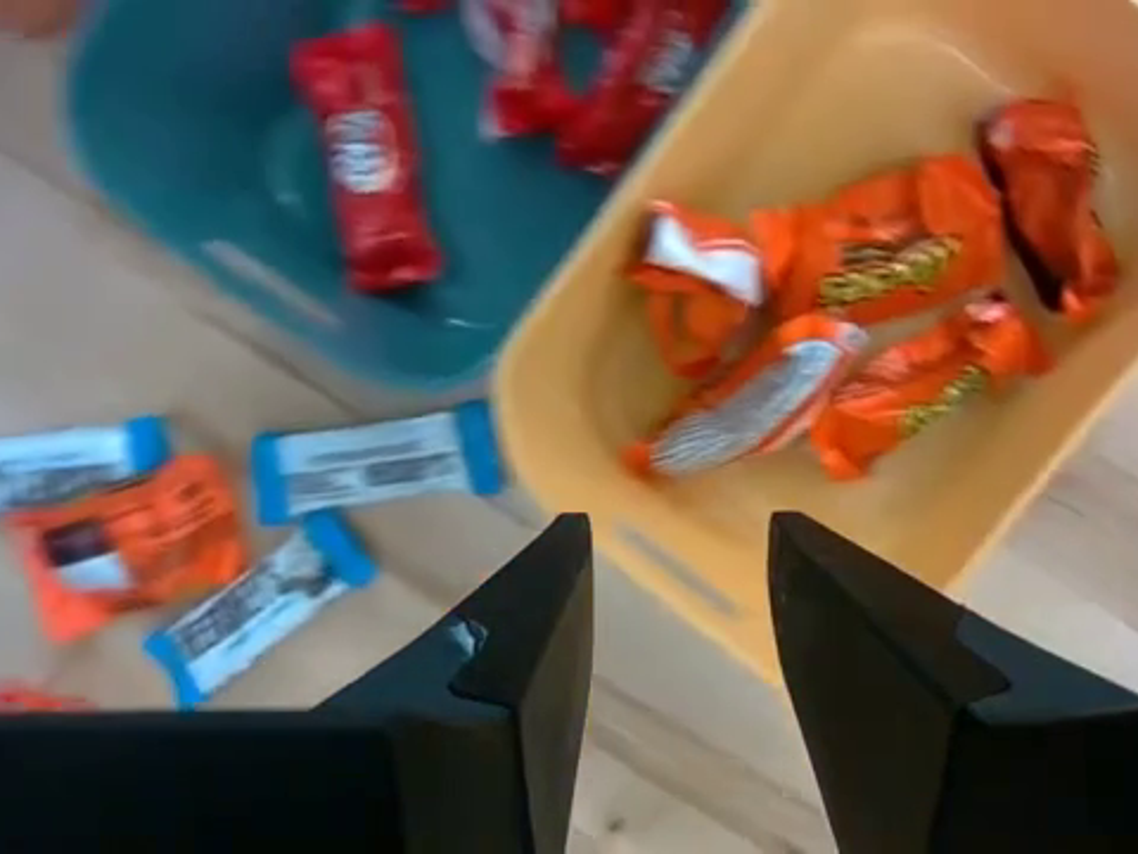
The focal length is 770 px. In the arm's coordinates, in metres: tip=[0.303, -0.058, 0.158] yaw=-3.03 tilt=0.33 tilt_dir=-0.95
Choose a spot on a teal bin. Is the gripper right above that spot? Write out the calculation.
Teal bin: pixel (195, 143)
Spot straight below the gripper: (732, 453)
Error right in the image ≈ -0.168 m
Error up in the image ≈ 0.097 m
Image right, in the arm's axes = (cos(yaw), sin(yaw)) = (cos(-3.03), sin(-3.03)) = (-0.994, -0.111)
Image up, in the arm's axes = (-sin(yaw), cos(yaw)) = (0.111, -0.994)
Move = error right · image right + error up · image up = -0.168 · (-0.994, -0.111) + 0.097 · (0.111, -0.994) = (0.178, -0.078) m
New position = tip + move = (0.303, -0.058) + (0.178, -0.078) = (0.481, -0.136) m
Distance to move = √(0.178² + (-0.078)²) = 0.194 m
Lined up (within 0.02 m)? 0.194 ≥ 0.02, so no
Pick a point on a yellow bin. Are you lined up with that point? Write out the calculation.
Yellow bin: pixel (849, 84)
Spot straight below the gripper: (732, 453)
Error right in the image ≈ 0.037 m
Error up in the image ≈ 0.120 m
Image right, in the arm's axes = (cos(yaw), sin(yaw)) = (cos(-3.03), sin(-3.03)) = (-0.994, -0.111)
Image up, in the arm's axes = (-sin(yaw), cos(yaw)) = (0.111, -0.994)
Move = error right · image right + error up · image up = 0.037 · (-0.994, -0.111) + 0.120 · (0.111, -0.994) = (-0.023, -0.123) m
New position = tip + move = (0.303, -0.058) + (-0.023, -0.123) = (0.280, -0.181) m
Distance to move = √((-0.023)² + (-0.123)²) = 0.125 m
Lined up (within 0.02 m)? 0.125 ≥ 0.02, so no
